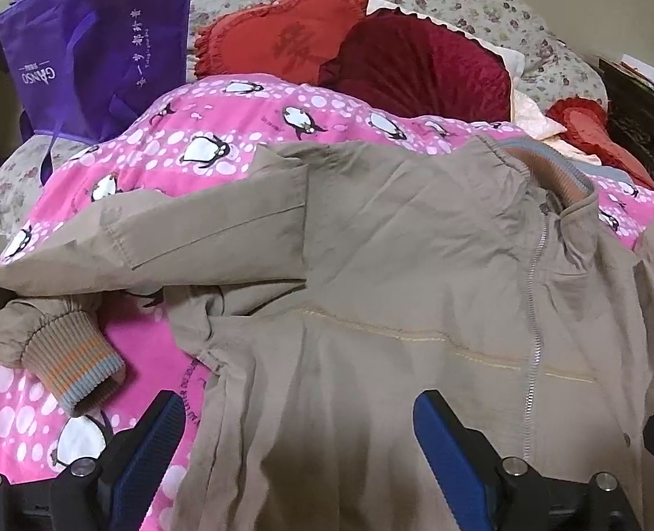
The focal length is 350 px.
Which of these two is further from the camera: the striped knit cuff at pixel (75, 357), the purple bag at pixel (104, 52)?
purple bag
In this picture, how far from the camera is the pink penguin-print bedcover at pixel (11, 421) (cm)? Just the number.
15.8
What's the camera depth reading for the spot at (340, 505) (cm)? Just the number.
16.1
Taking depth into account, what's the distance between the pink penguin-print bedcover at pixel (11, 421) and the striped knit cuff at pixel (75, 357) (cm)? Just the number.
9.7
Quick one: the spot at (298, 134) or the large khaki zip-up jacket at pixel (386, 306), which is farther out from the camera?
spot at (298, 134)
closest to cam between the spot at (290, 220) and the spot at (38, 364)?
spot at (38, 364)
How far from the large khaki zip-up jacket at pixel (386, 306) is the purple bag at pixel (104, 52) (cm)? Just the number.
53.7
